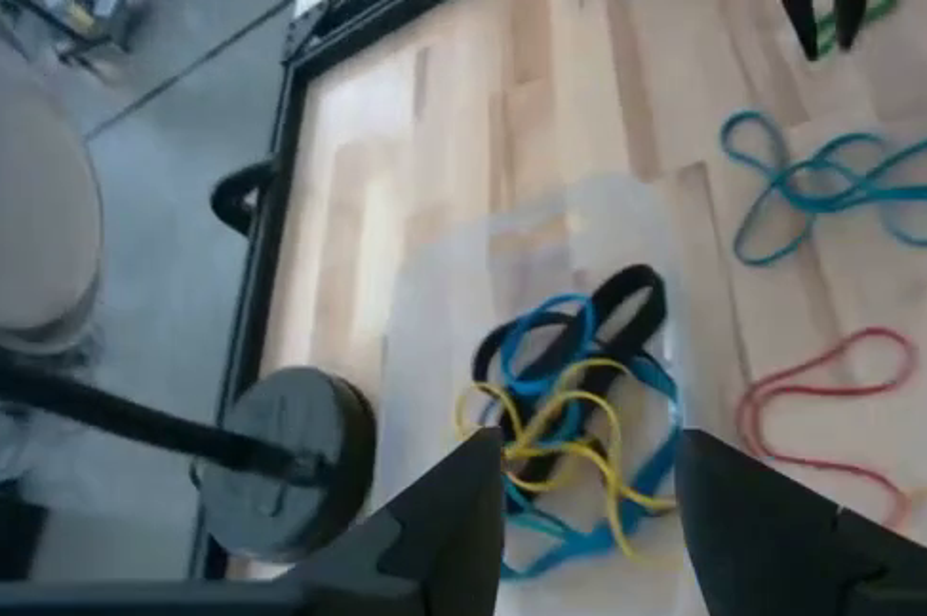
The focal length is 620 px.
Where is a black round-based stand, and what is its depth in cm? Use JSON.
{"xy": [275, 519], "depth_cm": 36.8}
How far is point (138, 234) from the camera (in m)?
2.652
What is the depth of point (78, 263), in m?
0.228
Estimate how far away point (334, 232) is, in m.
0.500
